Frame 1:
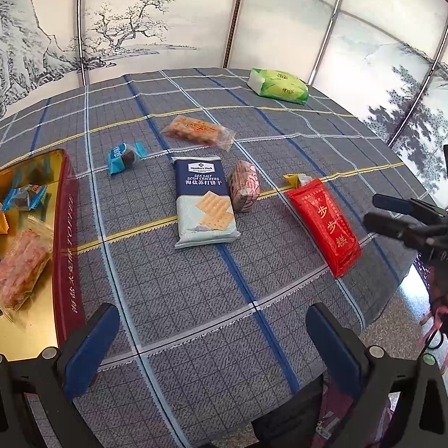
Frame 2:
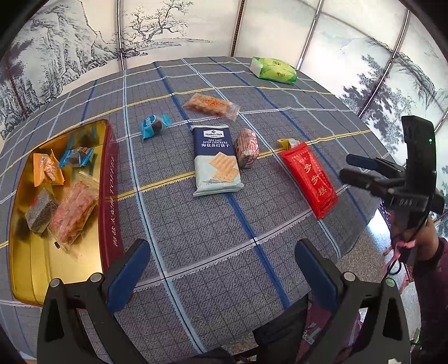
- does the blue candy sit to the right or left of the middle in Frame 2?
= left
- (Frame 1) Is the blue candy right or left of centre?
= left
